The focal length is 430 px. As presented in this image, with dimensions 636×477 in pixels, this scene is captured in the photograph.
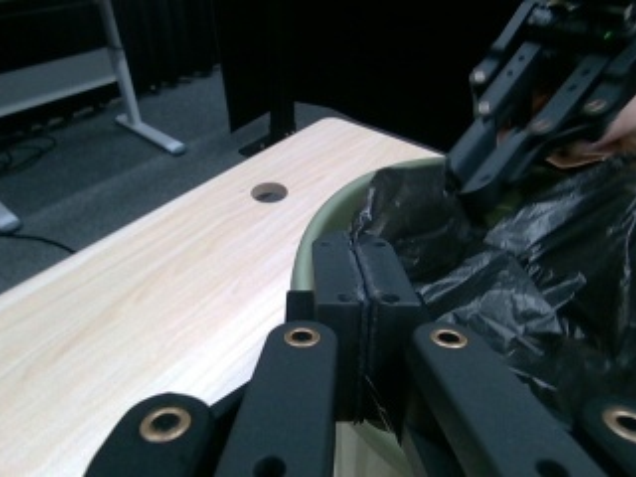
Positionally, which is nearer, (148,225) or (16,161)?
(148,225)

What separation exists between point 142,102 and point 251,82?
1009 millimetres

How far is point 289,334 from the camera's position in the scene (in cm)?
7.4

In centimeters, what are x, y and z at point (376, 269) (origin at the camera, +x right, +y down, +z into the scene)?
(1.3, 0.7, 9.3)

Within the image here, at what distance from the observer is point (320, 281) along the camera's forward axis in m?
0.091

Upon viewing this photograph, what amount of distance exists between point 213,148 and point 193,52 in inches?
35.12

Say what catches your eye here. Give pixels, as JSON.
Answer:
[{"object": "bag", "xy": [563, 259]}]

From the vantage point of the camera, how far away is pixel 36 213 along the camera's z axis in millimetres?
1598

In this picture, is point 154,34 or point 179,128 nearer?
point 179,128

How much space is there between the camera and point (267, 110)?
1.799m

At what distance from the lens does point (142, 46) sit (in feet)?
7.504

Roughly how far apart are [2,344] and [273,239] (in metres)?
0.286

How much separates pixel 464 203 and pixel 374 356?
13.9cm

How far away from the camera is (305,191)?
590 mm

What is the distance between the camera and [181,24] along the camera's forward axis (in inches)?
93.78

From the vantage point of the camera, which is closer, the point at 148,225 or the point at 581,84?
the point at 581,84

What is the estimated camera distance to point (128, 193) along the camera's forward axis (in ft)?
5.581

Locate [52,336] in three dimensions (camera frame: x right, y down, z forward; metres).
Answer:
(-0.250, 0.093, 0.400)
